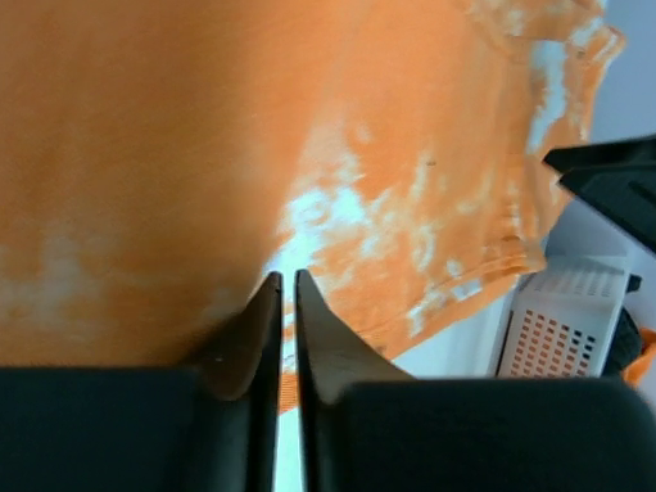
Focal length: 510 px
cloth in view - True
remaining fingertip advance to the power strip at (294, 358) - Not in this picture
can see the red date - False
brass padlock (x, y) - Not in view
